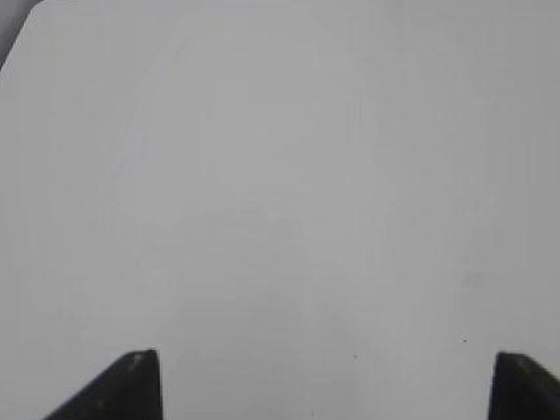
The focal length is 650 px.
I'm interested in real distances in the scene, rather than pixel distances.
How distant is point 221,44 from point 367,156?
0.199 m

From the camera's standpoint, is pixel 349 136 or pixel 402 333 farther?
pixel 349 136

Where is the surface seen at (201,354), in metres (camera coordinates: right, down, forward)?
(-0.046, 0.084, 0.378)

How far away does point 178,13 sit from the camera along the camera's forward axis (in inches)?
25.31

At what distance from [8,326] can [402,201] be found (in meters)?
0.266

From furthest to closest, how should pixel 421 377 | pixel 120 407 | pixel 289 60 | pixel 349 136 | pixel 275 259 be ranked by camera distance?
pixel 289 60 → pixel 349 136 → pixel 275 259 → pixel 421 377 → pixel 120 407

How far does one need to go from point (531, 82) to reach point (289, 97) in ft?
0.655

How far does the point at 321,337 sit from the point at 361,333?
0.078 ft

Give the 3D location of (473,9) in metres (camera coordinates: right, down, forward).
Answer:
(0.182, -0.188, 0.610)

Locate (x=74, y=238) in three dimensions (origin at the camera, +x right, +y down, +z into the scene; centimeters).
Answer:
(-13.9, 1.9, 44.9)

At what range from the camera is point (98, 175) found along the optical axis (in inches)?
19.36

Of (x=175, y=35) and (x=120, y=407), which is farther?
(x=175, y=35)

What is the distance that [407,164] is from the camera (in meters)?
0.479

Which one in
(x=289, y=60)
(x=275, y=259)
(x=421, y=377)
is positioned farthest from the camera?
(x=289, y=60)

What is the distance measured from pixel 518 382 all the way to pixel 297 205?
1.170 ft

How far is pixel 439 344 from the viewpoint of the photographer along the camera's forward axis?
374mm

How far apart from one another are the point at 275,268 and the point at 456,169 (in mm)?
158

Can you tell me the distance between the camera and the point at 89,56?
60.4cm

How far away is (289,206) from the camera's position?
1.501 feet

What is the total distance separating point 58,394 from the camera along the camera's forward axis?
0.367 metres

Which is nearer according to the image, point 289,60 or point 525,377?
point 525,377

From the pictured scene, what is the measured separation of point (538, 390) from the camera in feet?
0.319

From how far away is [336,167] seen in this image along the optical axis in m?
0.483
